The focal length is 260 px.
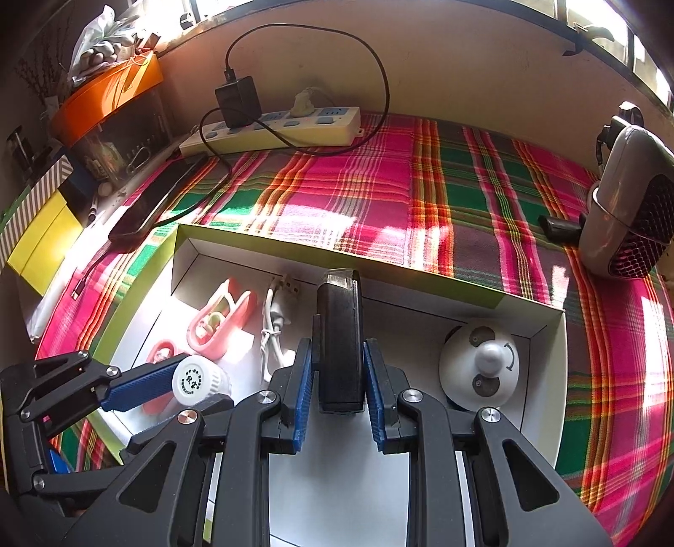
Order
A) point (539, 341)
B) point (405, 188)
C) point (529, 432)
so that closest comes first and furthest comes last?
point (529, 432) → point (539, 341) → point (405, 188)

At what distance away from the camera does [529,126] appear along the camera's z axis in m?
0.24

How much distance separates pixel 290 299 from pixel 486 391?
0.362 ft

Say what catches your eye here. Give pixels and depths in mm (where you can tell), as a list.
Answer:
- dark phone [156,202]: 227 mm
- round white gadget [480,366]: 97 mm
- white cable [272,337]
- power strip [274,126]: 262 mm

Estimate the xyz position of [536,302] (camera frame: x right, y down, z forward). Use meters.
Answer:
(0.095, 0.009, 0.094)

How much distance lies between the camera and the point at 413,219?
18.2 centimetres

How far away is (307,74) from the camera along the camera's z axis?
0.29 m

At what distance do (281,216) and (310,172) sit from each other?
6.4 cm

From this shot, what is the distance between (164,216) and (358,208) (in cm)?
20.4

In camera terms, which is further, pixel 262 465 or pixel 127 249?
pixel 127 249

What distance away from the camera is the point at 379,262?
0.12 m

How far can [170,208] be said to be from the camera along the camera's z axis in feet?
0.78

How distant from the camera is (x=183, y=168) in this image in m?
0.27

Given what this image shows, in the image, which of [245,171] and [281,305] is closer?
[281,305]

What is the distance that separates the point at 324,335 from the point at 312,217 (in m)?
0.11

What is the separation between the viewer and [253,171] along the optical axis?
249 mm

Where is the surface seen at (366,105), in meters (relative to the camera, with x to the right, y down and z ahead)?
(0.047, -0.259, 0.315)

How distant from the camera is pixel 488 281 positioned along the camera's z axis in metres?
0.15
